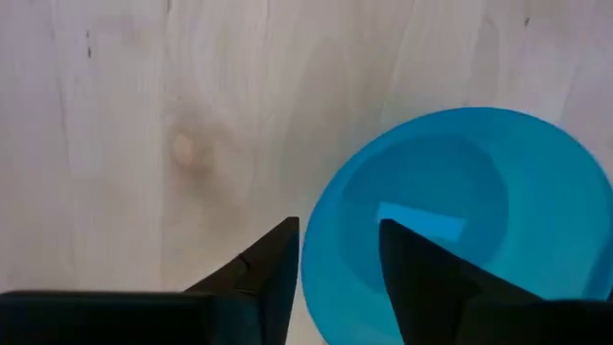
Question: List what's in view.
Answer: A blue bowl-like round object, a light wooden surface and two black gripper fingers are in view.

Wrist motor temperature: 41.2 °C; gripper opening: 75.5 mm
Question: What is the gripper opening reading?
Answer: The gripper opening reads 75.5 mm.

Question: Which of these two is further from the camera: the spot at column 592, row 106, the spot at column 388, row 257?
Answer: spot at column 592, row 106

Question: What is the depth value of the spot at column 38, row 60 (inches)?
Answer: 5.8

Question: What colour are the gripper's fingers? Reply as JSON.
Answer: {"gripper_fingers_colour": "black"}

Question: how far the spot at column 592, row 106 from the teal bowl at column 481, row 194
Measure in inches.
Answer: 2.7

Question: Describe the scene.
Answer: A camera looks down past two dark gripper fingers at a pale wooden surface with visible grain and a knot. A round blue object that looks like a bowl sits on the right, partly cut off by the edge of the photo. There is a lighter blue patch inside it.

